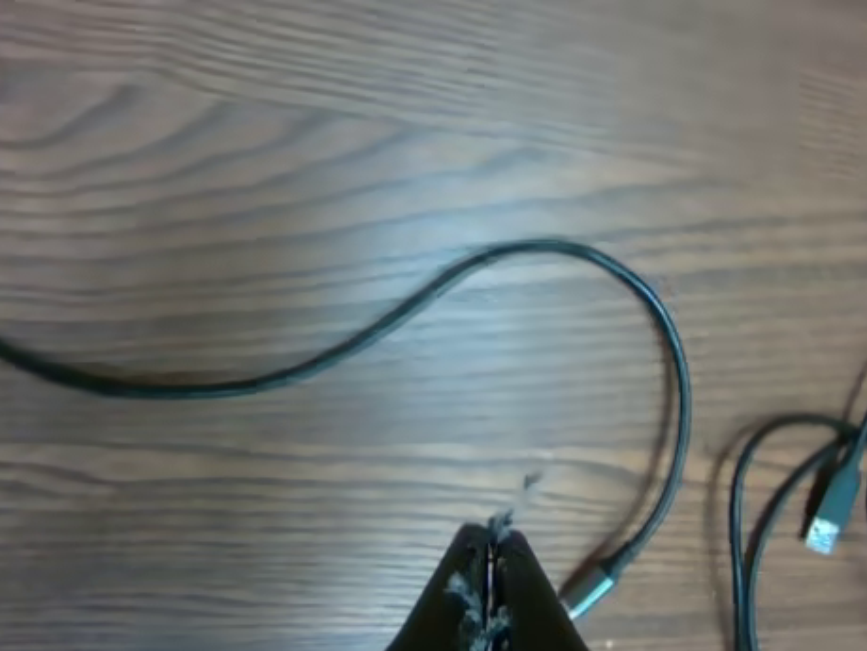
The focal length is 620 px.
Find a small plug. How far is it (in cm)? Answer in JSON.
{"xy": [839, 499], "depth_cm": 27.9}
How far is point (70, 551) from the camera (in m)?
0.20
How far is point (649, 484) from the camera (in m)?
0.26
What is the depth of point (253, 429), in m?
0.22
